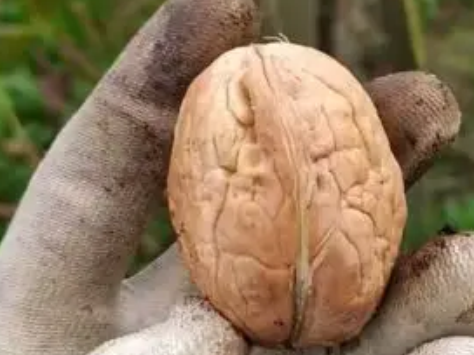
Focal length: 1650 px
(1) What's the depth to the walnut, in m?
Solution: 0.314 meters
(2) Depth of point <300, 164> from the viewer, in m?
Solution: 0.313 meters
(3) How much distance separates the camera from point <58, 300>, in m?
Solution: 0.344 meters
(4) what depth is point <129, 84> at
(in m)
Solution: 0.336 meters
(5) I'd like the distance from the camera to point <213, 242>. (in m)
Solution: 0.319 meters
(6) How far is it from the walnut at <286, 195> over to point <58, 300>, in m?
Solution: 0.060 meters
